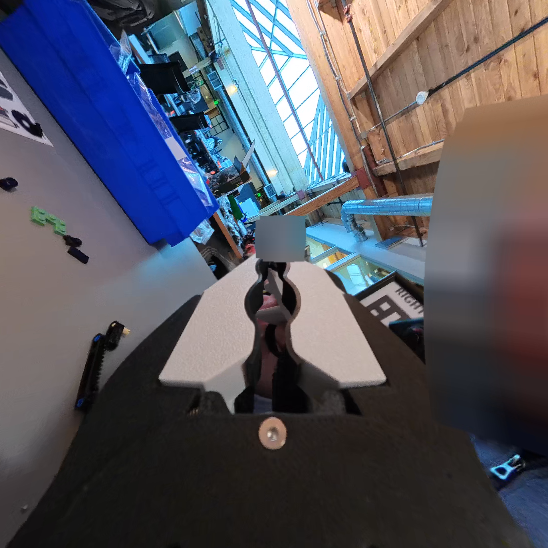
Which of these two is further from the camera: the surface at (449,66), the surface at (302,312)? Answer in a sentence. That would be the surface at (449,66).
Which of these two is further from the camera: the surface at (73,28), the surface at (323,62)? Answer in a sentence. That would be the surface at (323,62).
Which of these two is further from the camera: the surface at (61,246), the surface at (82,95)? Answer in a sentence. That would be the surface at (82,95).
